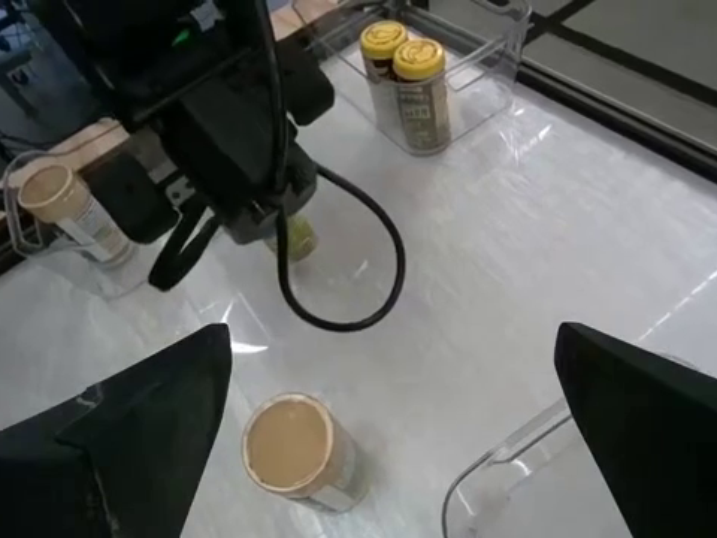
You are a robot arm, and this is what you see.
With left and right reversed by mistake, which of the olive-labelled jar at (x=418, y=54) or the tan-lidded spice jar at (x=299, y=450) would be picked as 'the one on the left'?
Answer:
the olive-labelled jar
Suppose I flip the picture like a mirror. Where does the tan-lidded spice jar at (x=299, y=450) land relative to the olive-labelled jar at (x=418, y=54): left or right?
Answer:
right
